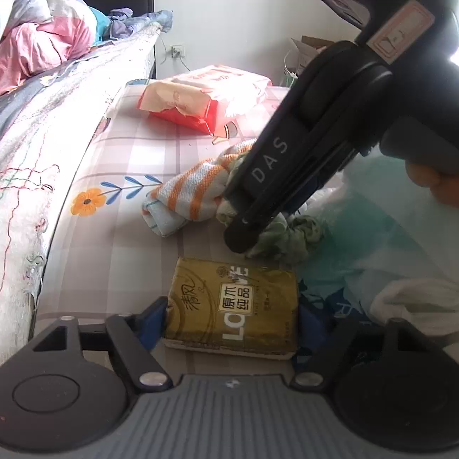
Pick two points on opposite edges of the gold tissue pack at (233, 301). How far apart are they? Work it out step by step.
True span ≈ 5.1 cm
Edge pixels: (228, 353), (238, 264)
Span in the image = √((238 − 228)² + (353 − 264)²) = 90 px
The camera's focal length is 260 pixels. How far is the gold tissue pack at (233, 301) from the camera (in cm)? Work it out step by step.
Depth = focal length × true span / span in the image = 260 × 5.1 / 90 = 14.7 cm
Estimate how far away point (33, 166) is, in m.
0.16
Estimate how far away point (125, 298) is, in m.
0.17
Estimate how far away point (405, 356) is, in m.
0.06
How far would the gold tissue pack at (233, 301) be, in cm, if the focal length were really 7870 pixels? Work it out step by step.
Depth = focal length × true span / span in the image = 7870 × 5.1 / 90 = 446.0 cm
